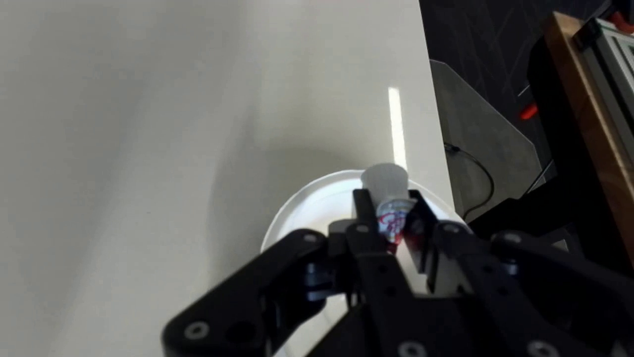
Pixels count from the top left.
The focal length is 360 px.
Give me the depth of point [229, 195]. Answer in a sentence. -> Seen from the camera, point [229, 195] lies at a depth of 274 millimeters.
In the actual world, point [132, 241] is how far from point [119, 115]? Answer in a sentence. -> A string stretched from point [132, 241] to point [119, 115] would measure 105 millimeters.
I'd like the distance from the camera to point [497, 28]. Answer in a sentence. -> From where the picture was taken, point [497, 28] is about 2174 millimeters away.
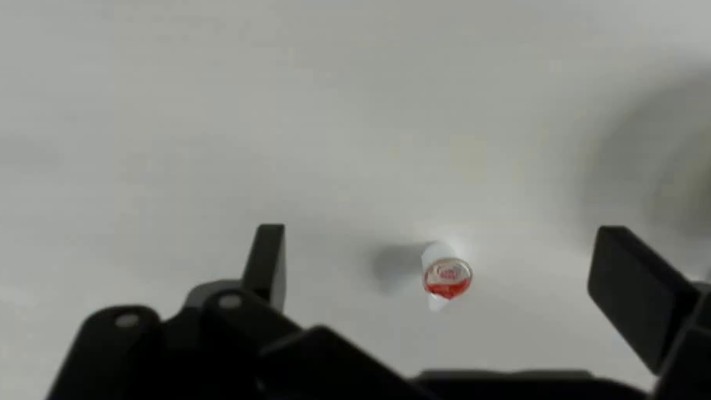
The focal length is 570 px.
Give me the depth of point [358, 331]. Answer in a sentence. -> Seen from the camera, point [358, 331] lies at a depth of 454 millimeters.
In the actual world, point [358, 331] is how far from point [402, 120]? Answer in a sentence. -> A string stretched from point [358, 331] to point [402, 120] would measure 178 millimeters.
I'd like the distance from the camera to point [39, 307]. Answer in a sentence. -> From where the picture was taken, point [39, 307] is about 444 millimeters away.
